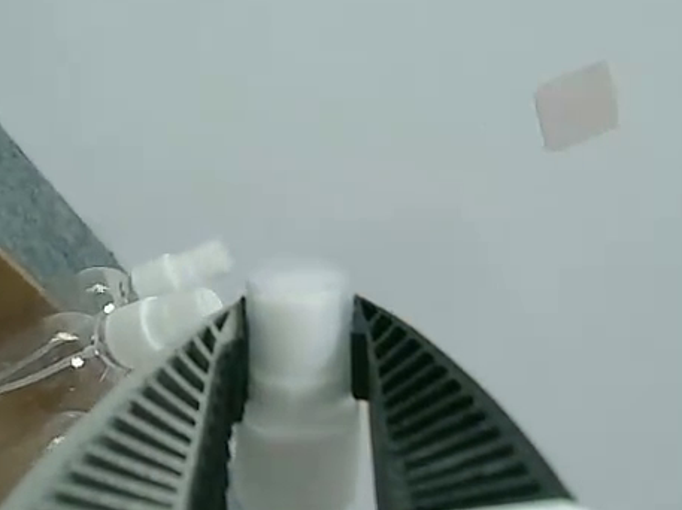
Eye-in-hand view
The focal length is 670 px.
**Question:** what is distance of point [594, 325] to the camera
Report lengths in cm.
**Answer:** 58.9 cm

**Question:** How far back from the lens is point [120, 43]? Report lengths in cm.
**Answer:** 46.8 cm

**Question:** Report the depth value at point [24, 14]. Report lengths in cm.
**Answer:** 45.4 cm

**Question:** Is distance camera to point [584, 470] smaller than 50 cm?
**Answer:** No

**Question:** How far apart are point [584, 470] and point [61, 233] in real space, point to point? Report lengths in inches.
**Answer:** 20.7 in

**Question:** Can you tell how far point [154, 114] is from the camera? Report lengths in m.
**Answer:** 0.490 m

